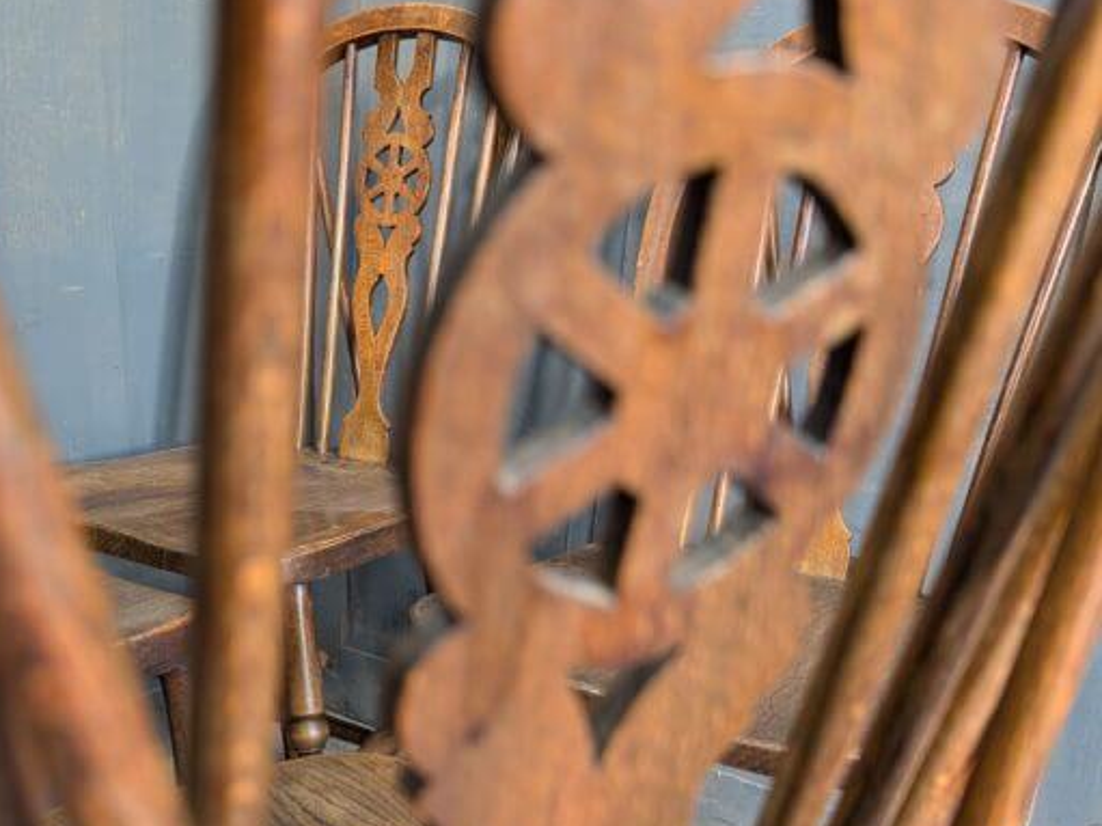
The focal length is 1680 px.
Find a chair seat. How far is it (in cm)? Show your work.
Position in the image: (169, 512)
Opposite edges: (78, 503), (406, 525)
Span in pixels = sqrt((406 - 78)^2 + (525 - 503)^2) = 329 px
True span: about 30.0 cm
Depth = focal length * true span / span in pixels = 1680 * 30.0 / 329 = 153.2 cm
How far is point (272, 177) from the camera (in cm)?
56.3
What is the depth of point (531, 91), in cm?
58.0
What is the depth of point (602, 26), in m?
0.58
